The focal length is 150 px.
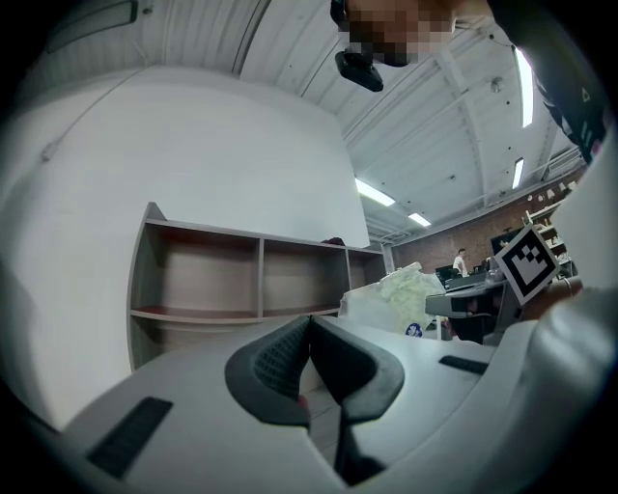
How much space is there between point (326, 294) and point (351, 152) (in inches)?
76.25

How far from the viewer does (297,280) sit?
550mm

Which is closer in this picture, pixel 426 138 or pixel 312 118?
pixel 312 118

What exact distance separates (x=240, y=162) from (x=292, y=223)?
36.0 cm

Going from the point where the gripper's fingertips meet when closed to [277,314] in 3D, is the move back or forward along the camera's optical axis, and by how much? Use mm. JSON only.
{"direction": "forward", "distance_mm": 324}

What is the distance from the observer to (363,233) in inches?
34.26

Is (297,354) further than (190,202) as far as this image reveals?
No

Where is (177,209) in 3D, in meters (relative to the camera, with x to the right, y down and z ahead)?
(-0.444, -0.121, 0.383)

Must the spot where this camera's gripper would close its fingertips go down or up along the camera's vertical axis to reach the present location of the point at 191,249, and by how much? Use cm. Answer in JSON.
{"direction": "up", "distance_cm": 4.3}

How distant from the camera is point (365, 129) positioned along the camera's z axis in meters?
1.40

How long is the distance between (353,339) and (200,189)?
61.9 cm

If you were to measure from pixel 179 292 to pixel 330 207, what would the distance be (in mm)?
747

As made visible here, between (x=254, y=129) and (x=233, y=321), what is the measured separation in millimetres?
912

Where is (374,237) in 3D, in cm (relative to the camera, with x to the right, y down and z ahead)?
(211.3, -26.8, 454.9)

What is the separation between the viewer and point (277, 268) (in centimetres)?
52.1

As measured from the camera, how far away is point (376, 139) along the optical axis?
1.52 meters

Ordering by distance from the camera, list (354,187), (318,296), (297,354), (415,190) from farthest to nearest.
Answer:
(415,190)
(354,187)
(318,296)
(297,354)

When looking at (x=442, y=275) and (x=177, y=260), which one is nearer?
(x=177, y=260)

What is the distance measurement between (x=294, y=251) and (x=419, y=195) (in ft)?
11.03

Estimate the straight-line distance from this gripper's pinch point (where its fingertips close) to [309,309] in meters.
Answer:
0.43

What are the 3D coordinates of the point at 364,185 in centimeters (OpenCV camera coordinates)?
(87.8, -96.8, 216.0)

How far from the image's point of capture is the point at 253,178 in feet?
1.87

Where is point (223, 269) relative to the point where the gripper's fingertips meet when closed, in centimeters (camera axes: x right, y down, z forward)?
(-28.3, 2.3, 31.4)

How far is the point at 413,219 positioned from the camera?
363.9 centimetres

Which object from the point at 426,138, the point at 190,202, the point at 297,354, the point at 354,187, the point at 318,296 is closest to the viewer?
the point at 297,354

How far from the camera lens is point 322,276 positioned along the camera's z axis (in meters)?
0.61

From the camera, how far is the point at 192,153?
17.66 inches
